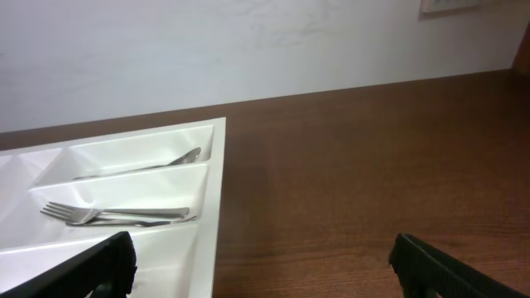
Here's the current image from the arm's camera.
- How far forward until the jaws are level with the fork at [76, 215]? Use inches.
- 8.5 inches
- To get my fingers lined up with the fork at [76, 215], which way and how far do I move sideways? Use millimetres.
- left 252 millimetres
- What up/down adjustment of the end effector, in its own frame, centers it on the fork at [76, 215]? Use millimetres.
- down 161 millimetres
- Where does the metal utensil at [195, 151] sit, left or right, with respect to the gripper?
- left
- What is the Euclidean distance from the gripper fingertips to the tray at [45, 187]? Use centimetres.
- 38.9 centimetres
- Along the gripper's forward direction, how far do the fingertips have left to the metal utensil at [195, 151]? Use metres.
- 0.322 metres
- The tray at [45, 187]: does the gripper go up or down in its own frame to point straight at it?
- down
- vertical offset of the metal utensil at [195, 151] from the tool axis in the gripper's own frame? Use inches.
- down 4.6 inches
